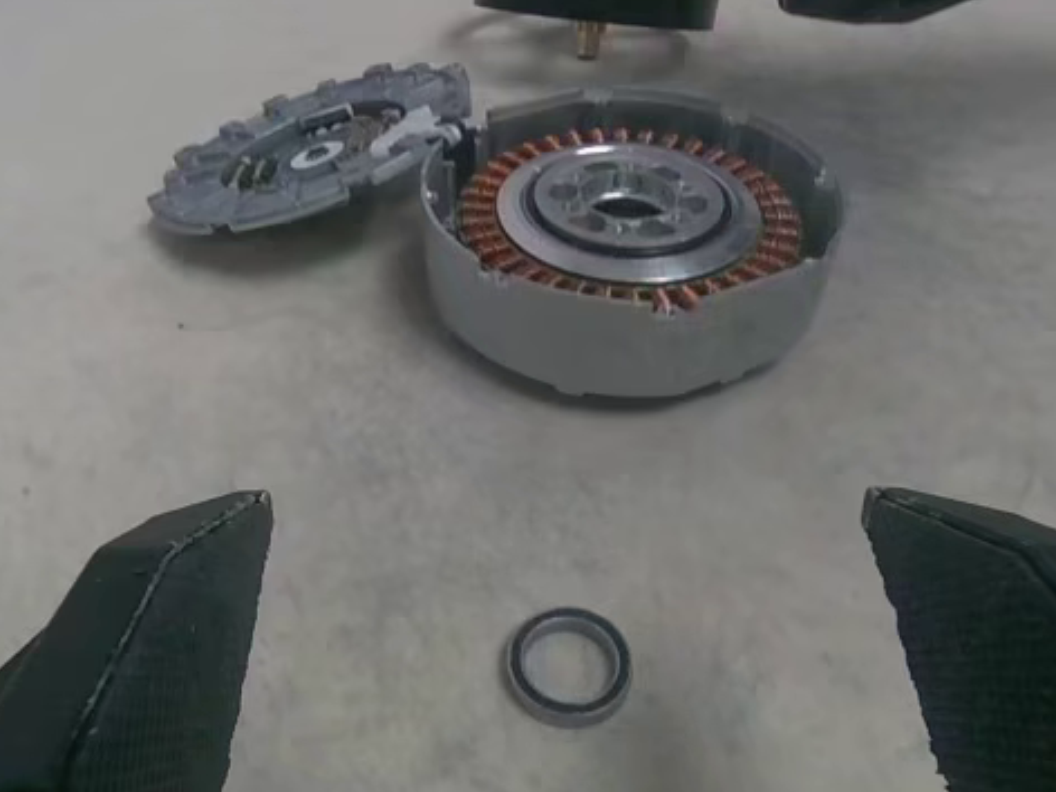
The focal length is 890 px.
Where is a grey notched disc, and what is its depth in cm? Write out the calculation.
Pixel: (287, 164)
Edge pixels: (151, 203), (467, 98)
Span in pixels = sqrt((467 - 151)**2 + (203 - 98)**2) = 333 px
Actual span ~ 8.5 cm
Depth = focal length * actual span / span in pixels = 890 * 8.5 / 333 = 22.7 cm
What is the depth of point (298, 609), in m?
0.15
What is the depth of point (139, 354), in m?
0.20
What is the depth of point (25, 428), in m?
0.18
